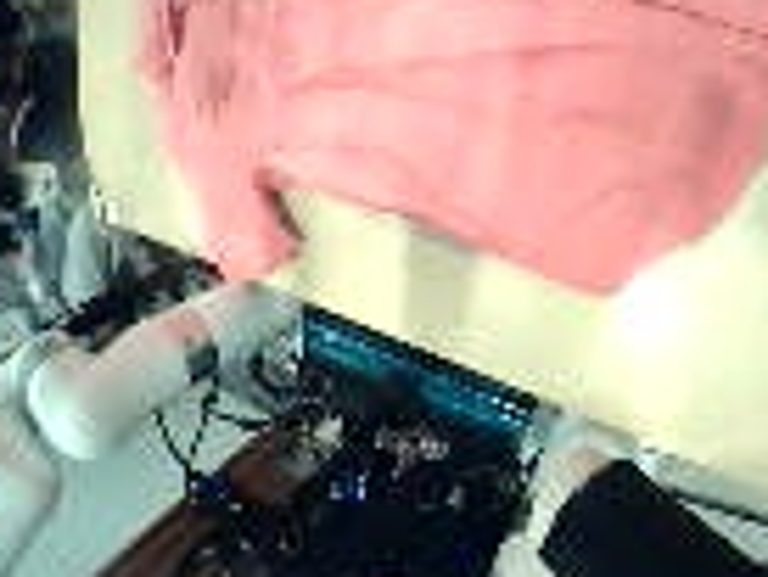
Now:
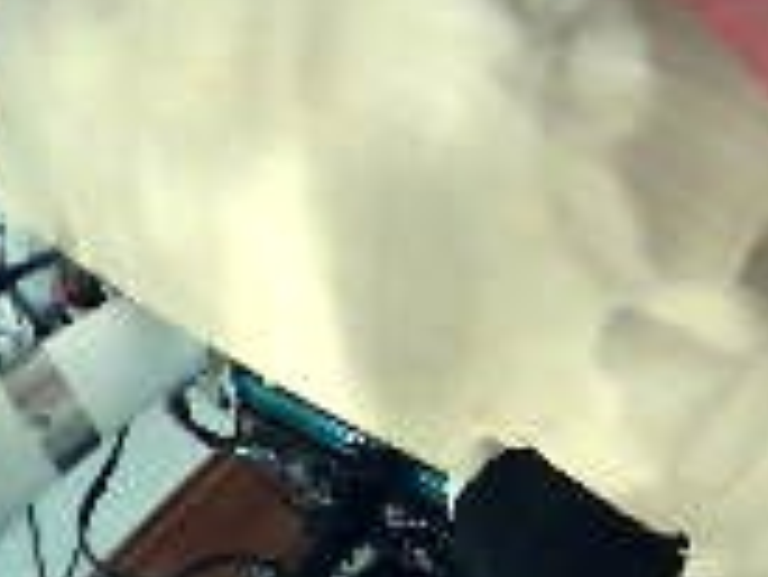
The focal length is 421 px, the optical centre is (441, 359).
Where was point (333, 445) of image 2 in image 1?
[369, 378]
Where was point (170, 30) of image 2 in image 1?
[313, 136]
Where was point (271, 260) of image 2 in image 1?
[359, 250]
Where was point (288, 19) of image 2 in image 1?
[379, 148]
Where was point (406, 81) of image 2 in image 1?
[426, 179]
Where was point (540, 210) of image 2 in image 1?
[474, 226]
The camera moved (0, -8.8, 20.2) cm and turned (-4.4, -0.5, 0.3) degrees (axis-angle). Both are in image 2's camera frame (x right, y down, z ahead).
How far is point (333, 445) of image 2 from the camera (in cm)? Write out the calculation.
In image 1: (369, 378)
Lens distortion: small
Corrected for the turn = (369, 378) rotated by (4.4, 0.5, -0.3) degrees = (373, 346)
Disparity in y = 346 - 445 = -99 px
Pixels from centre = 346 - 359 = -13 px
Depth = (focal length * move down - pixels from centre * move ahead) / disparity = (421 * (-8.8) - (-13) * 20.2) / (-99) = (-3704.8 - (-262.6)) / (-99) = -3442.2 / (-99) = 34.8 cm
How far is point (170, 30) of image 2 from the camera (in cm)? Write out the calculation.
In image 1: (313, 136)
Lens distortion: too large to triangulate
Estimated depth ≈ 12.9 cm
